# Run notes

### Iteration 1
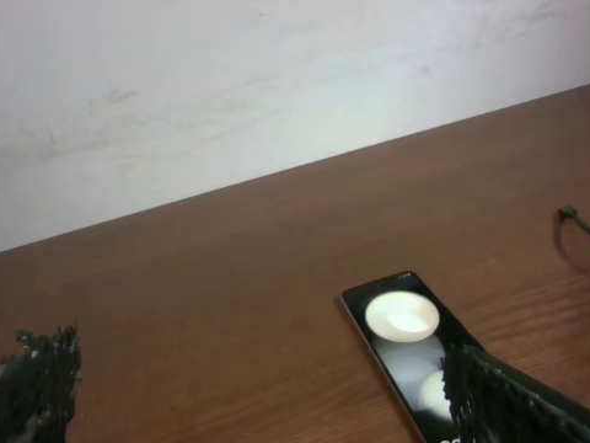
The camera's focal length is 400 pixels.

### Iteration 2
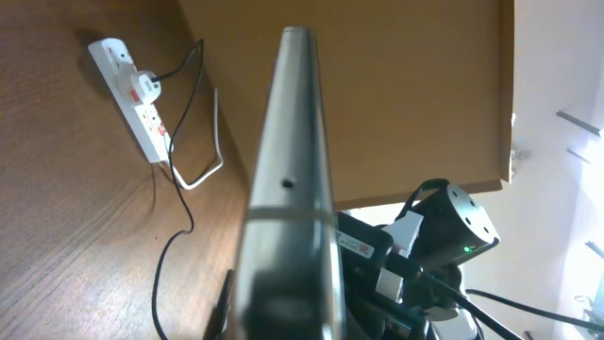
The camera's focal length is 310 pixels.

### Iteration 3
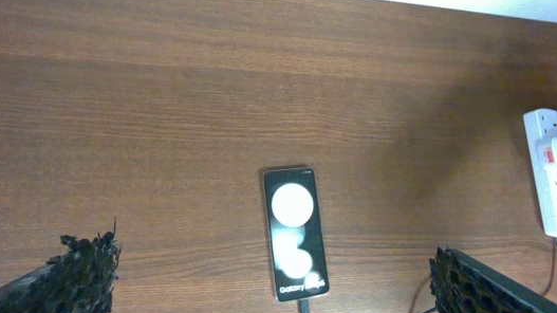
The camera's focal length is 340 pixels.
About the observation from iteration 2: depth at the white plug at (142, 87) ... 47.0 cm
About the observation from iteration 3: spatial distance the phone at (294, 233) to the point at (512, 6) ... 56.8 cm
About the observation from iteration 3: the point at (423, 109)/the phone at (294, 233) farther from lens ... the point at (423, 109)
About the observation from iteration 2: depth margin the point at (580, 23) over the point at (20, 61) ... 188.3 cm
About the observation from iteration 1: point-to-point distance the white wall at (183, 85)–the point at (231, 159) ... 12.7 cm
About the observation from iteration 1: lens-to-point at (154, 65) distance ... 52.4 cm
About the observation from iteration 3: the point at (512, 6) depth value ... 60.4 cm
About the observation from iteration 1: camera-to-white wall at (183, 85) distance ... 54.5 cm
